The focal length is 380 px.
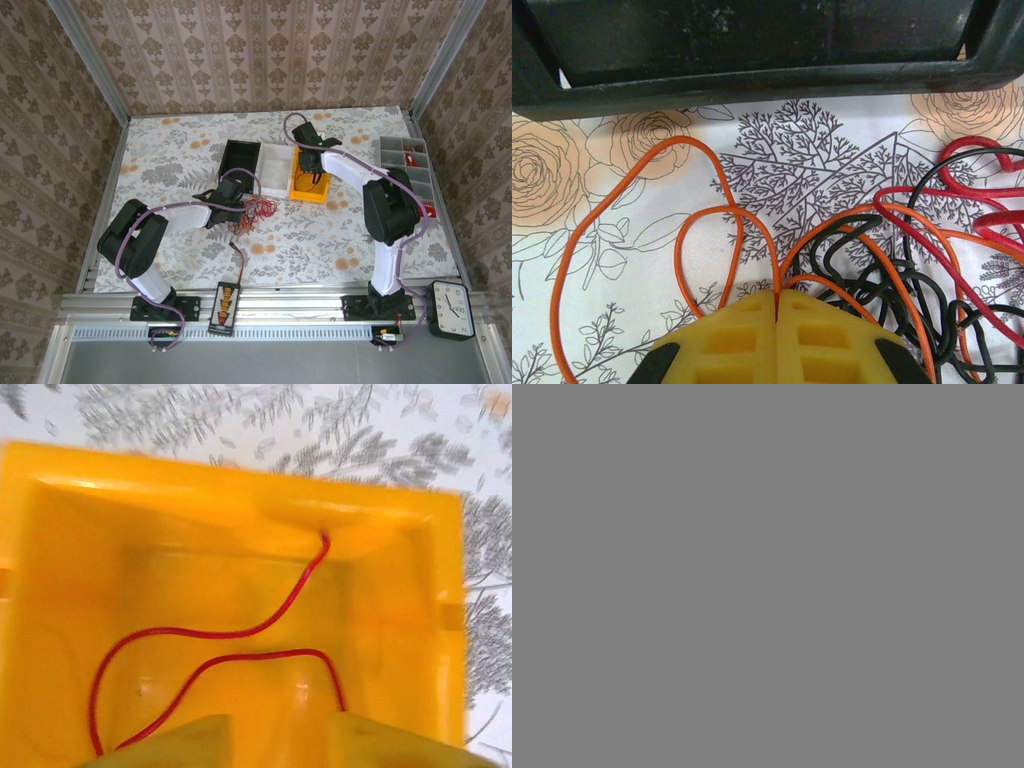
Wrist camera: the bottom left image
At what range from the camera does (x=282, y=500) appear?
98 mm

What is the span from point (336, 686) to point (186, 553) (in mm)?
89

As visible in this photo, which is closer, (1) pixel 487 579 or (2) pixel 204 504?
(2) pixel 204 504

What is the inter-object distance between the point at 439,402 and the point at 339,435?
0.058 m

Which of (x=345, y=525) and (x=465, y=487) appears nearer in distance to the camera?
(x=345, y=525)

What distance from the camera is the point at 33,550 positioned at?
3.68 inches

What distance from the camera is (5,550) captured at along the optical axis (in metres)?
0.089

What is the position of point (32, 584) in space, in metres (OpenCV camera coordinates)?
(-0.055, 0.002, 0.095)

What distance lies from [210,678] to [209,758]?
9.4 centimetres

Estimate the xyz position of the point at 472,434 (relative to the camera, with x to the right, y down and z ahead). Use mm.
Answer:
(111, -73, 189)

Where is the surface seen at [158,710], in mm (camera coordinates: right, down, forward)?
(-41, 56, 158)

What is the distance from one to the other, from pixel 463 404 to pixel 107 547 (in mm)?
187

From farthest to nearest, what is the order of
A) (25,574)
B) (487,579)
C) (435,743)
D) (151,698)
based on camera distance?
(487,579) → (151,698) → (25,574) → (435,743)

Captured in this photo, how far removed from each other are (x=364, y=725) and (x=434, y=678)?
1.11 inches

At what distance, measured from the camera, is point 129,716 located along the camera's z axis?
0.513 feet

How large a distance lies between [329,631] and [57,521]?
116 millimetres

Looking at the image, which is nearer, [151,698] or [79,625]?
[79,625]

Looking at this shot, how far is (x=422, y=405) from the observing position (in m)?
0.189

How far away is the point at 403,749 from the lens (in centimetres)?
7.0

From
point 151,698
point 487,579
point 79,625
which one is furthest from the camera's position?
point 487,579

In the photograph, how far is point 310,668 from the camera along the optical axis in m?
0.166

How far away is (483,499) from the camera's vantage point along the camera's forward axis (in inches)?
7.28

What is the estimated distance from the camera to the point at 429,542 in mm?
99
